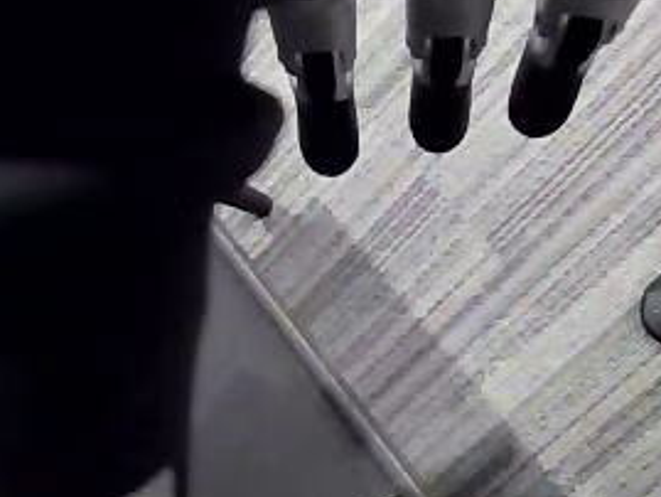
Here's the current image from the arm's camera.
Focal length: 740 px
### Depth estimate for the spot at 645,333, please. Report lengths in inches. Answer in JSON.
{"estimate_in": 22.3}

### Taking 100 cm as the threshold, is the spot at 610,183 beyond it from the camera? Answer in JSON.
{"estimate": false}

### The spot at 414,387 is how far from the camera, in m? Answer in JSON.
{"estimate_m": 0.640}

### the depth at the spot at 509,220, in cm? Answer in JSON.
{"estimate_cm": 62.6}

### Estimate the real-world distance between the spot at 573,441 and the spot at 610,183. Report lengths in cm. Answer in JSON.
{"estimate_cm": 20.9}

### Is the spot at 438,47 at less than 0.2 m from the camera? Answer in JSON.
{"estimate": true}

